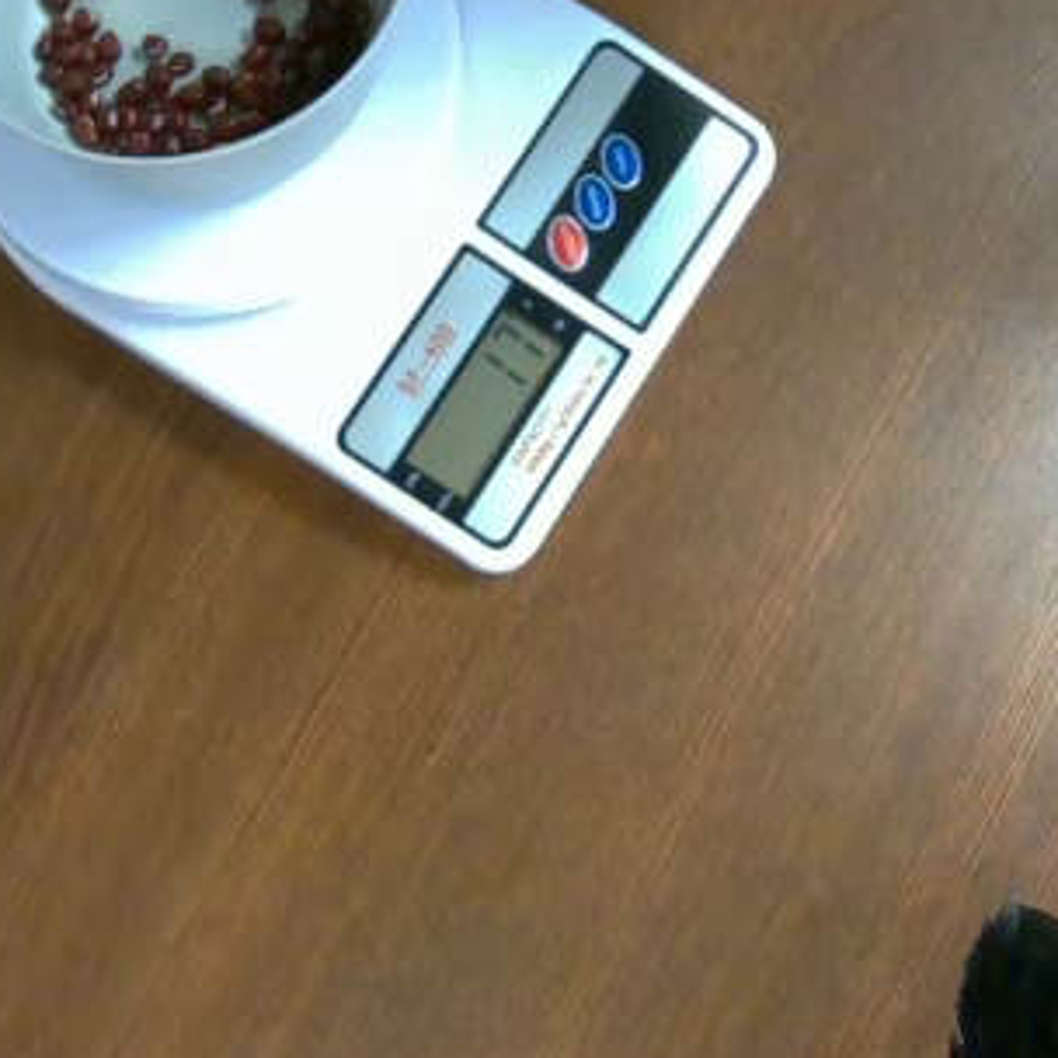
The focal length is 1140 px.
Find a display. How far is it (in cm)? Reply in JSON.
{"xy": [495, 388], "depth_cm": 31.3}
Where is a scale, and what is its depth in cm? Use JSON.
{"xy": [426, 311], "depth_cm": 31.3}
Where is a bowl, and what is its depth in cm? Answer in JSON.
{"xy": [255, 161], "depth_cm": 26.7}
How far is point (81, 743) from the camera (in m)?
0.320
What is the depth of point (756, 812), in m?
0.314
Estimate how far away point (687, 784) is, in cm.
31.6
